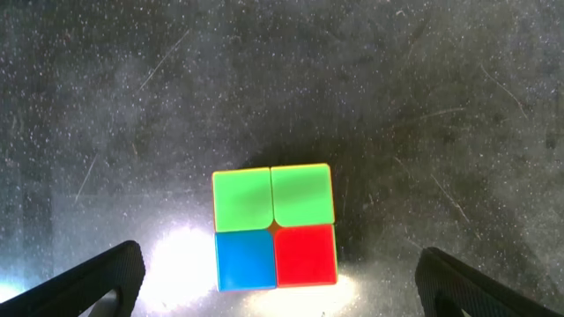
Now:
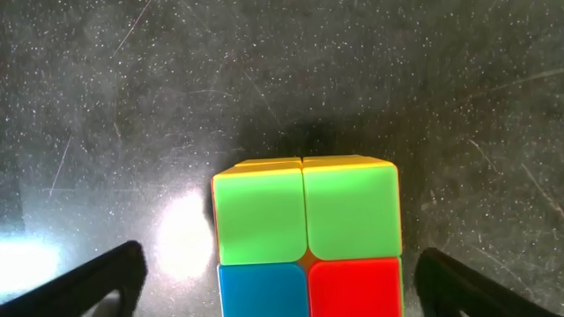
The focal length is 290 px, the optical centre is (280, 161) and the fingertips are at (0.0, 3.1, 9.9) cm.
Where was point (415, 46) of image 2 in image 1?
[353, 91]
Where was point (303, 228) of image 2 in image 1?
[270, 206]
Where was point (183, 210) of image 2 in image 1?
[183, 211]
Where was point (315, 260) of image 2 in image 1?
[279, 227]
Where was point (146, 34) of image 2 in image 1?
[161, 80]
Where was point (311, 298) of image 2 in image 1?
[276, 254]
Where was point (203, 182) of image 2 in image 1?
[199, 189]
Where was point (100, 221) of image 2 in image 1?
[116, 221]
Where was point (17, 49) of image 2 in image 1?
[61, 88]
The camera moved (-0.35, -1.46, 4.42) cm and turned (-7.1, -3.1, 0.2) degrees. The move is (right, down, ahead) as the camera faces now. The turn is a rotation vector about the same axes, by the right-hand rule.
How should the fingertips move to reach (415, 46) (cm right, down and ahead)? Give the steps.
Match in image 1: (353, 91)
Lens distortion: small
Without the rotation = (353, 91) rotated by (7.1, 3.1, -0.2) degrees = (373, 50)
Disparity in x = 373 - 415 = -42 px
Pixels from centre = 373 - 280 = 93 px
Depth = (focal length × move right - pixels from centre × move ahead) / disparity = (290 × (-0.35) - 93 × 4.42) / (-42) = (-101.5 - 411.06) / (-42) = -512.56 / (-42) = 12.2 cm
Right of the camera = (x - centre x) × depth / focal length = (415 - 280) × 12.2 / 290 = 5.7 cm
Down from the camera = (y - centre y) × depth / focal length = (46 - 161) × 12.2 / 290 = -4.8 cm
Offset = (right, down, depth) - fingertips = (5.7, -4.8, 12.2) - (0.0, 3.1, 9.9) = (5.7, -7.9, 2.3) cm
Between the fingers? no
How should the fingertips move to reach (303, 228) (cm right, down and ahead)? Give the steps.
Match in image 1: (270, 206)
Lens distortion: small
Without the rotation = (270, 206) rotated by (7.1, 3.1, -0.2) degrees = (286, 170)
Disparity in y = 170 - 228 = -58 px
Pixels from centre = 170 - 161 = 9 px
Depth = (focal length × move down - pixels from centre × move ahead) / disparity = (290 × (-1.46) - 9 × 4.42) / (-58) = (-423.4 - 39.78) / (-58) = -463.18 / (-58) = 8.0 cm
Right of the camera = (x - centre x) × depth / focal length = (303 - 280) × 8.0 / 290 = 0.6 cm
Down from the camera = (y - centre y) × depth / focal length = (228 - 161) × 8.0 / 290 = 1.8 cm
Offset = (right, down, depth) - fingertips = (0.6, 1.8, 8.0) - (0.0, 3.1, 9.9) = (0.6, -1.3, -1.9) cm
Between the fingers? no
